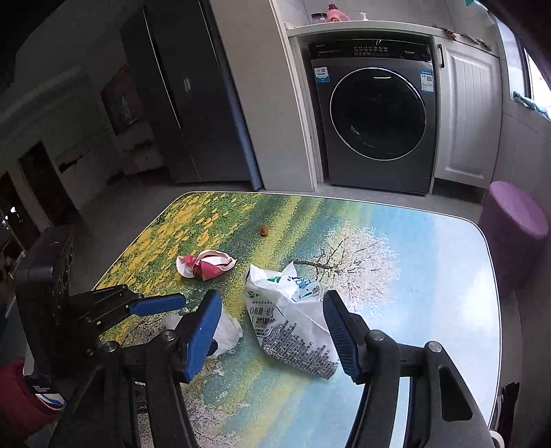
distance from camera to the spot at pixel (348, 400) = 12 cm
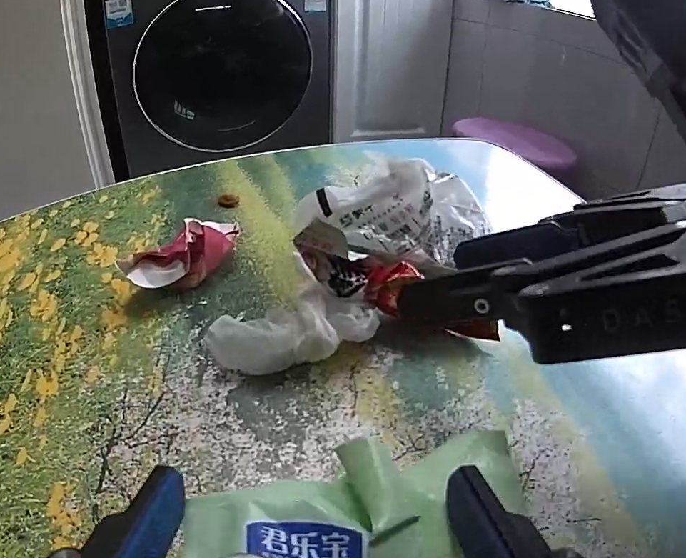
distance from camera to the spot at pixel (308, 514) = 10 cm
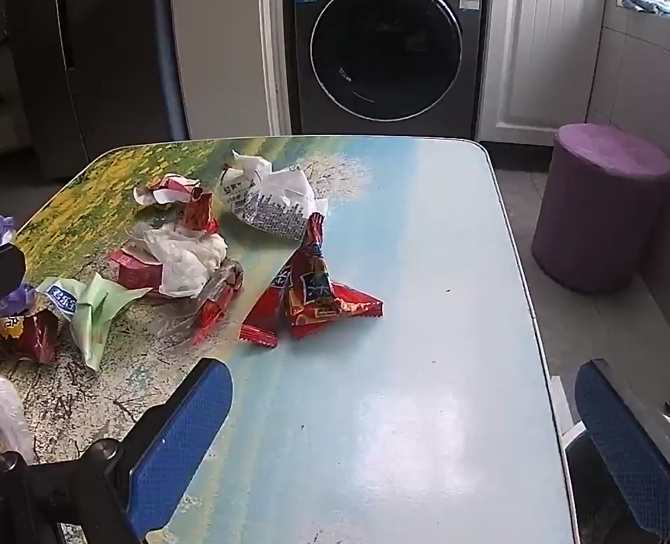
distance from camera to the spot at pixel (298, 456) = 20 cm
